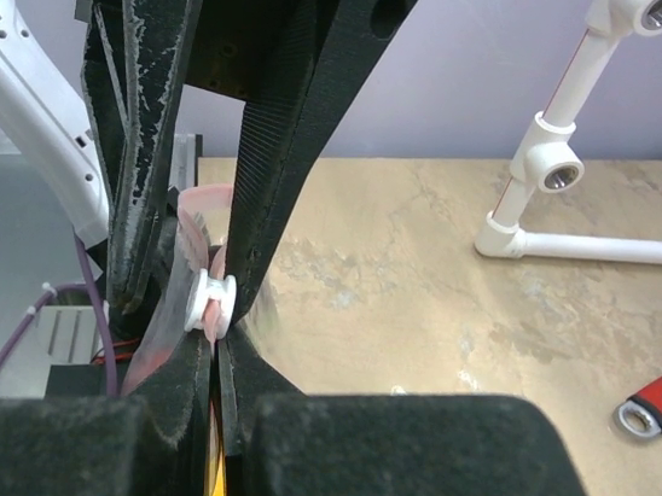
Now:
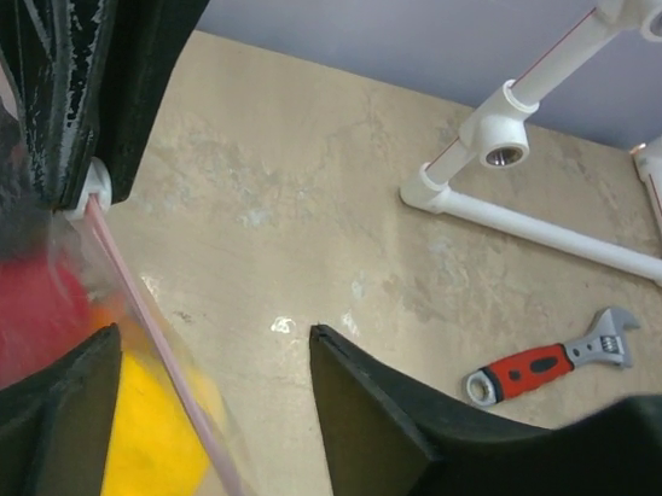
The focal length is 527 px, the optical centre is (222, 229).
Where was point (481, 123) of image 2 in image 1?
[527, 156]
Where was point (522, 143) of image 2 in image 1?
[574, 160]
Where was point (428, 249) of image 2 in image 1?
[523, 292]
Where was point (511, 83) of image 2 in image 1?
[541, 114]
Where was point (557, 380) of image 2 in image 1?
out of view
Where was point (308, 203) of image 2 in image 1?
[390, 276]
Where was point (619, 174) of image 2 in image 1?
out of view
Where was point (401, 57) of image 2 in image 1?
[434, 133]
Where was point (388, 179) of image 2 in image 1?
[459, 238]
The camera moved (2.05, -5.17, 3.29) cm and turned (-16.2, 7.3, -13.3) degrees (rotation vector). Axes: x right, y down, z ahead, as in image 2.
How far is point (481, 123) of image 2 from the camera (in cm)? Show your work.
In image 1: (527, 156)
Lens distortion: small
Without the rotation = (527, 156) rotated by (16.2, -7.3, 13.3) degrees = (484, 73)
Disparity in y = 73 − 123 = -50 px
Pixels from centre = 73 − 229 = -156 px
Depth = (focal length × move down − pixels from centre × move ahead) ÷ disparity = (527 × (-5.17) − (-156) × 3.29) ÷ (-50) = (-2724.59 − (-513.24)) ÷ (-50) = -2211.35 ÷ (-50) = 44.2 cm
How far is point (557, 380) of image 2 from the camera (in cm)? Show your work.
In image 1: out of view, so can't triangulate
Estimated depth ≈ 52.4 cm
